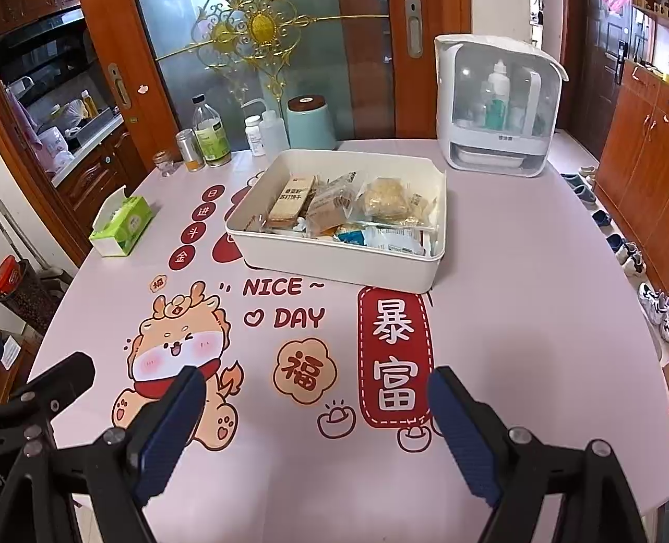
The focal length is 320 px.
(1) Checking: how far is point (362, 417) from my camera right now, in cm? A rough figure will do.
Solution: Approximately 33 cm.
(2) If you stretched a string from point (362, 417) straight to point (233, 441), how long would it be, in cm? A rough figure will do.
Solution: roughly 15 cm
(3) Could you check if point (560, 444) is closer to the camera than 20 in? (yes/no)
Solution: yes
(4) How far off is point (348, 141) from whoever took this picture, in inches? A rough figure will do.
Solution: Its depth is about 30 in.
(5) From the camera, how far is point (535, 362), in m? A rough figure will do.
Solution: 0.35 m from the camera.
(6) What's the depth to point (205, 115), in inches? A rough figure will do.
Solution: Approximately 26 in.
